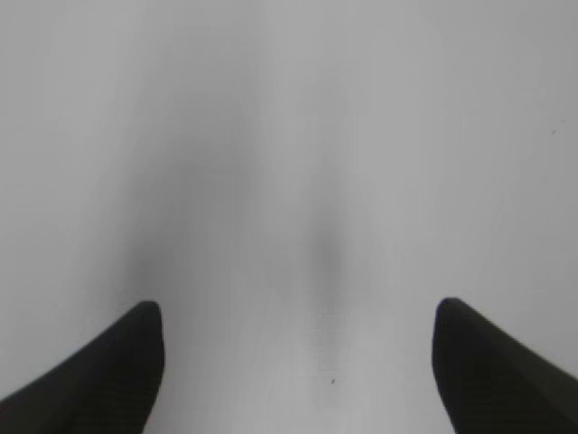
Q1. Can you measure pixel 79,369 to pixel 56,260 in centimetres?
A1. 23.0 cm

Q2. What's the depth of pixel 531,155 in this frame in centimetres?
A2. 30.0 cm

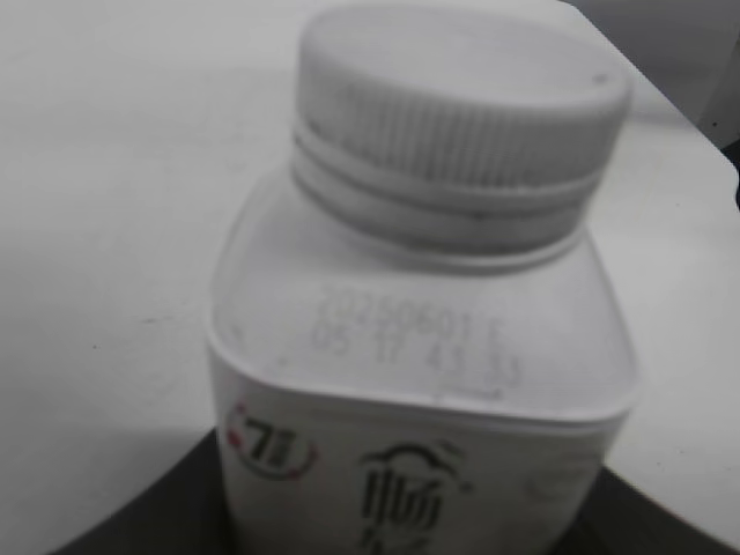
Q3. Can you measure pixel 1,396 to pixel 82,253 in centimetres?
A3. 6.2 cm

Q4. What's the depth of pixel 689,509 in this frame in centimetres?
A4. 14.9 cm

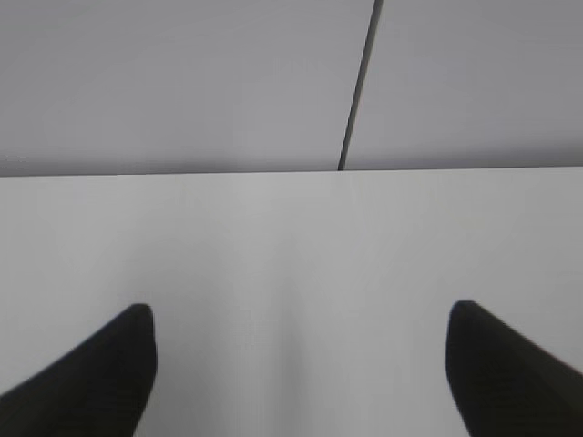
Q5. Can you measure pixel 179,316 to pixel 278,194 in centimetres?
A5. 14.7 cm

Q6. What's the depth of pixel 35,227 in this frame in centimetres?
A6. 40.0 cm

